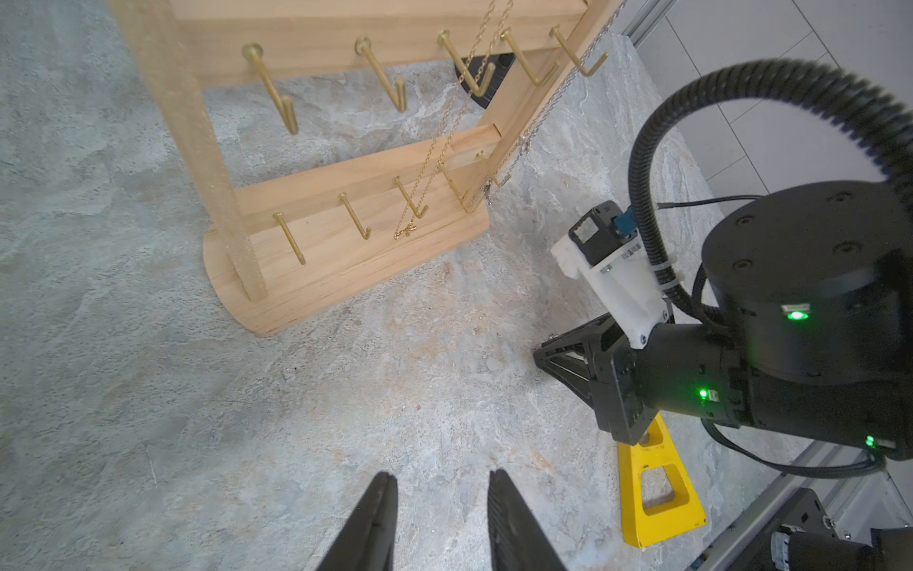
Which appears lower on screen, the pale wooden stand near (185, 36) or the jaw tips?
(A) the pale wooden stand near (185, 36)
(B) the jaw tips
B

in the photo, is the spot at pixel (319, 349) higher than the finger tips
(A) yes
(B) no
A

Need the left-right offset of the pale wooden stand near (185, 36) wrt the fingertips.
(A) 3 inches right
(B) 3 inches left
B

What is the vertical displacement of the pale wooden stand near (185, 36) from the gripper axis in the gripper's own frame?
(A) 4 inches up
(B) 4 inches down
A

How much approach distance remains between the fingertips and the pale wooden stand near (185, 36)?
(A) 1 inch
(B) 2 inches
B

